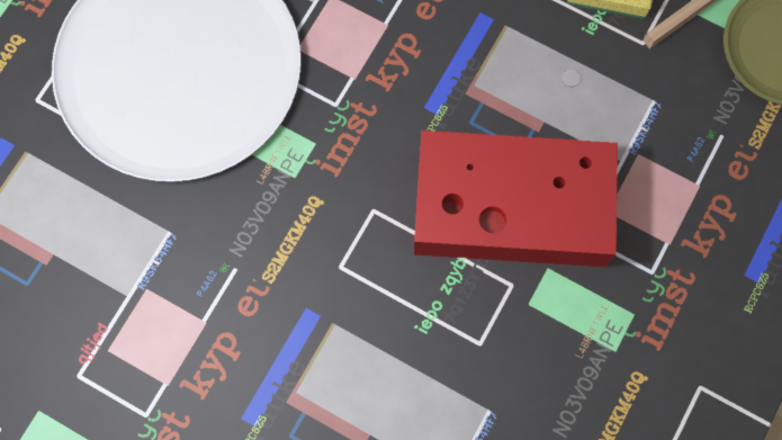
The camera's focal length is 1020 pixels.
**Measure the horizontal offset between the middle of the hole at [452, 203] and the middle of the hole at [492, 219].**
4.4 centimetres

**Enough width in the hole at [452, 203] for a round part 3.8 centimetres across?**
No

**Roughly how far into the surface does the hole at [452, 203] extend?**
3.2 centimetres

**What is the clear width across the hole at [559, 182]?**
1.3 centimetres

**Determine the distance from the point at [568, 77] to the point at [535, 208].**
18.7 centimetres

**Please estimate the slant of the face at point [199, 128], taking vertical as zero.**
90°

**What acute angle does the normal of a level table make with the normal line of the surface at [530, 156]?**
0°

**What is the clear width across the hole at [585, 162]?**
1.3 centimetres

